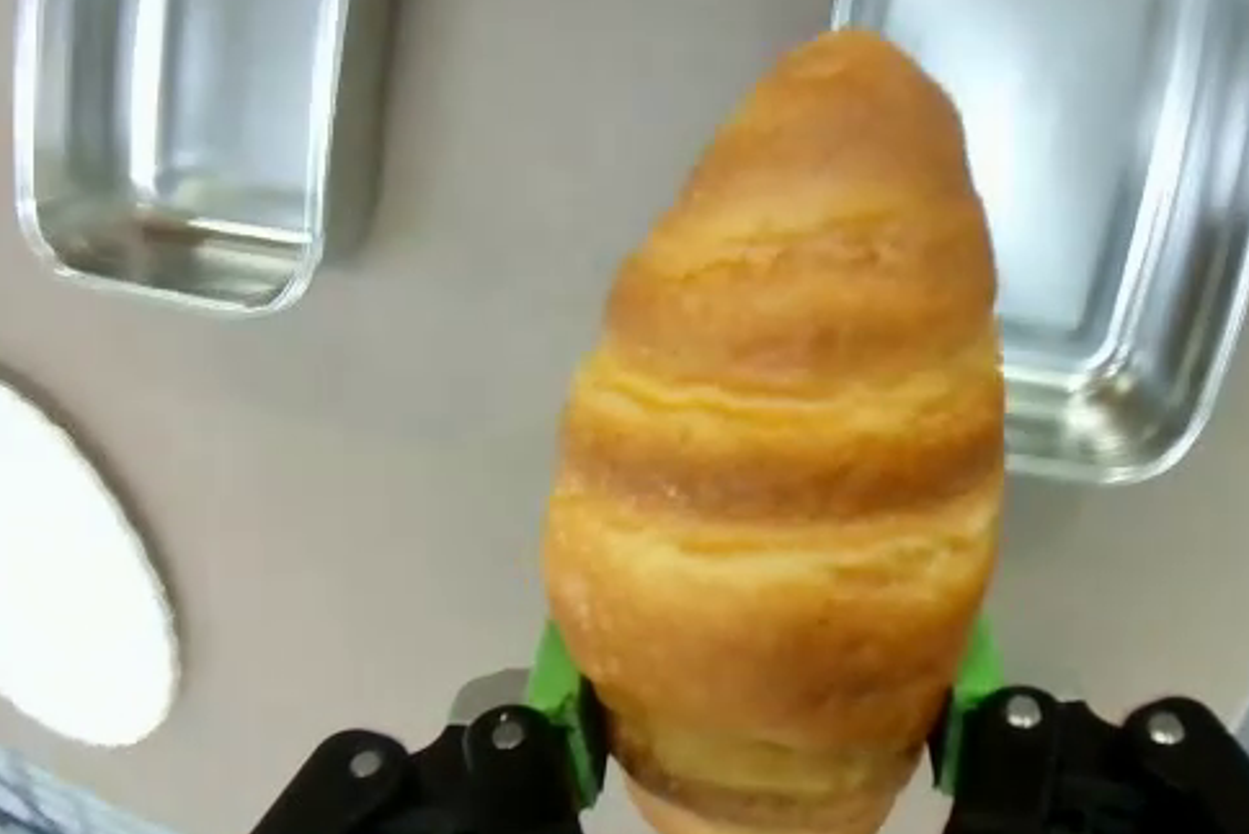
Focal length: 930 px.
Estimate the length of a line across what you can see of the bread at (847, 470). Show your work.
Real span ≈ 5.4 cm
Opposite edges: (564, 423), (1001, 496)
Span in pixels = √((1001 − 564)² + (496 − 423)²) = 443 px
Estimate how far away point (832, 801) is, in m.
0.112
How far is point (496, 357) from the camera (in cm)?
32.2
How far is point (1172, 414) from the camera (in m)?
0.258
